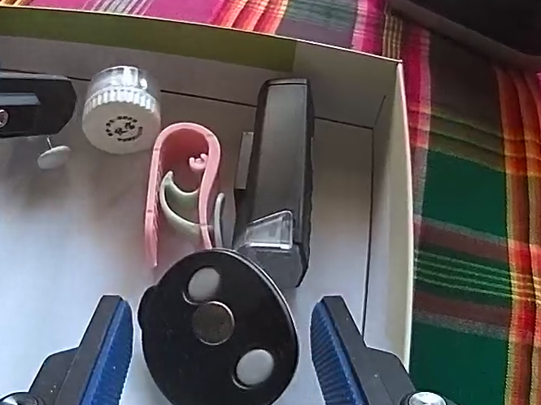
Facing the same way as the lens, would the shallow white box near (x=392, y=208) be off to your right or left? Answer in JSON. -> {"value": "right"}
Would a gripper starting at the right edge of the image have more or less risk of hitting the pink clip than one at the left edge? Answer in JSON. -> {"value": "less"}
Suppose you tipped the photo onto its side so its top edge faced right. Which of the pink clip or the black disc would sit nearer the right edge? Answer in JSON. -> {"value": "the pink clip"}
